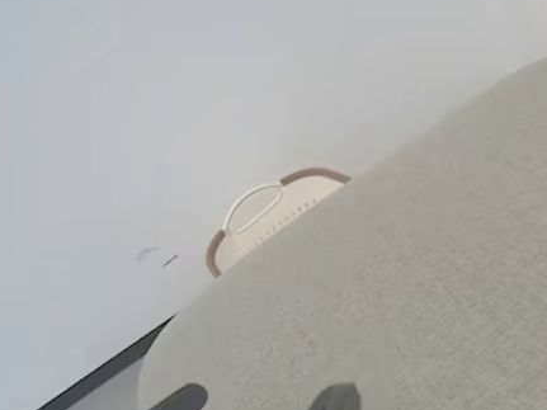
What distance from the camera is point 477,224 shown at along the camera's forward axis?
1.436ft

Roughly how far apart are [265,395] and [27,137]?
2.375ft

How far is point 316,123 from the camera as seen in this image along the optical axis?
1158 mm

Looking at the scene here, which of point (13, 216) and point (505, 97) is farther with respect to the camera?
point (13, 216)

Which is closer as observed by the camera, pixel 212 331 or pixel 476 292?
pixel 476 292

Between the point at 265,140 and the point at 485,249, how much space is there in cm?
77.2

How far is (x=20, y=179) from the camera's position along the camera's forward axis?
3.487 ft

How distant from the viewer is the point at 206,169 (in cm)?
116.4

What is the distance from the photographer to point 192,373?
507 mm

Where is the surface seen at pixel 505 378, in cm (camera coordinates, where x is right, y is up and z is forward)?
(12.4, -9.6, 32.3)

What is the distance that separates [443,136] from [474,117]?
0.116 feet

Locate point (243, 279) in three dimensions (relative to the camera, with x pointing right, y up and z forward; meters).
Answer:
(-0.025, -0.065, 0.565)

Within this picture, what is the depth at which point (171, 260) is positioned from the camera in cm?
121.1

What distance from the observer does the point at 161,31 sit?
3.410 feet

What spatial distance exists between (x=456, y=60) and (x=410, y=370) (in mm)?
893

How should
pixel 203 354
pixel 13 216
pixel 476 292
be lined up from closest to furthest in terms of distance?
pixel 476 292 → pixel 203 354 → pixel 13 216

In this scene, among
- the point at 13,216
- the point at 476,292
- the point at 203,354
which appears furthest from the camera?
the point at 13,216

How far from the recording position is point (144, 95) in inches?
42.59

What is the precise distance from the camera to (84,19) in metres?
1.002

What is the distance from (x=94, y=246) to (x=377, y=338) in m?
0.803

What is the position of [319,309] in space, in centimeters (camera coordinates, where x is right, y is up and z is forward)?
(3.2, -7.7, 46.9)

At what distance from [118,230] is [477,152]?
761 mm
